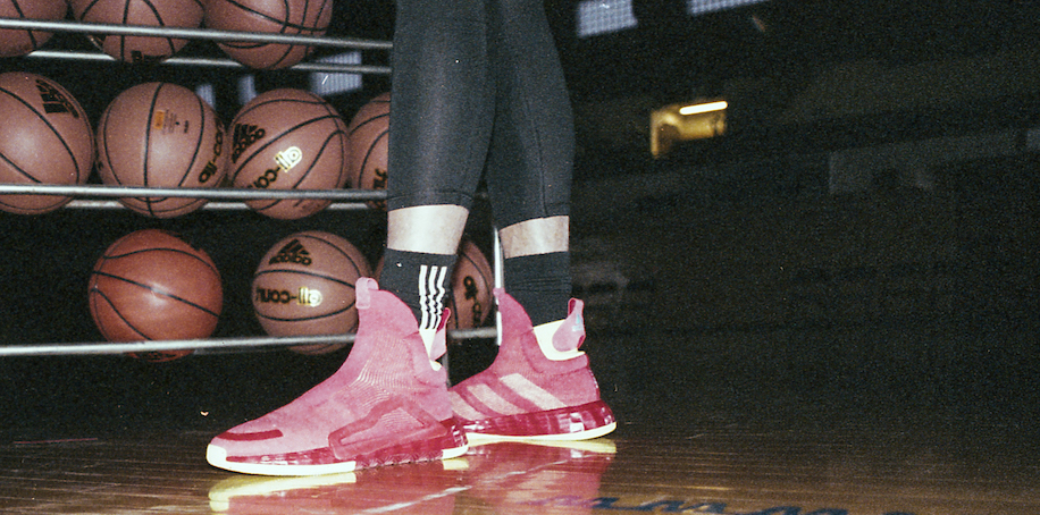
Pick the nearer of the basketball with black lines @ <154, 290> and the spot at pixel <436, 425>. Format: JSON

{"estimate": "spot at pixel <436, 425>"}

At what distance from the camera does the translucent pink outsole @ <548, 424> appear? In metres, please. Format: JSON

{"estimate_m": 1.61}

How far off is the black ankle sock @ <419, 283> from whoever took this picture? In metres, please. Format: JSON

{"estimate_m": 1.47}

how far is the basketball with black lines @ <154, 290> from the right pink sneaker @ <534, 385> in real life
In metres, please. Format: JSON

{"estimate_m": 0.99}

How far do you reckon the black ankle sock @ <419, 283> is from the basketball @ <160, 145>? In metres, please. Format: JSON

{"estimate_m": 0.95}

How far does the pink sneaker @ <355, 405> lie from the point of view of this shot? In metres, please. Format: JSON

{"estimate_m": 1.42}

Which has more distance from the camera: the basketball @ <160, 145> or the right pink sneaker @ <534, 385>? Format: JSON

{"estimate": "basketball"}

